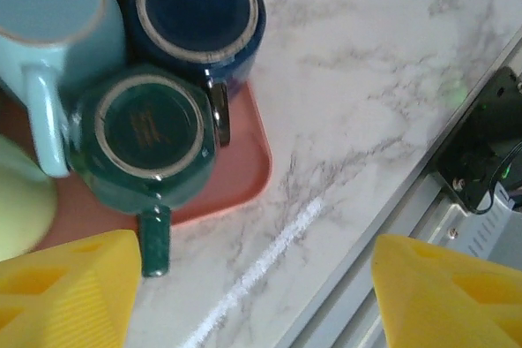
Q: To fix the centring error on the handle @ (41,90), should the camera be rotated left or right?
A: left
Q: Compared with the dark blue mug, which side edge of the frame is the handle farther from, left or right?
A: right
